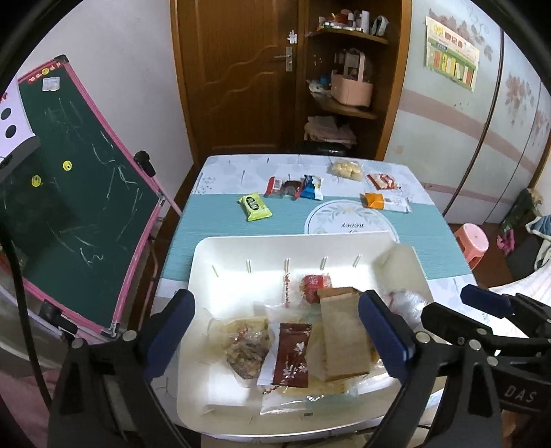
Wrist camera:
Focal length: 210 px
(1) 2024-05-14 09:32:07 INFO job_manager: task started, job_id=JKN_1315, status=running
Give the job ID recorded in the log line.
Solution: The job ID is JKN_1315.
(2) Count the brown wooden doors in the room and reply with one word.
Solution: One
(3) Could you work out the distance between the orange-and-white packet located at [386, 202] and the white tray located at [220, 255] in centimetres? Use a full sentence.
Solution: The segment joining the orange-and-white packet located at [386, 202] and the white tray located at [220, 255] has a length of 37.4 centimetres.
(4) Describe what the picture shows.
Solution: A robot gripper reaches over a white bin of packaged items on a table, with small packets laid out behind it and a chalkboard, a door and shelves in the room.
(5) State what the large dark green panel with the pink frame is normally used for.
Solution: It is normally used for writing or drawing on with chalk.
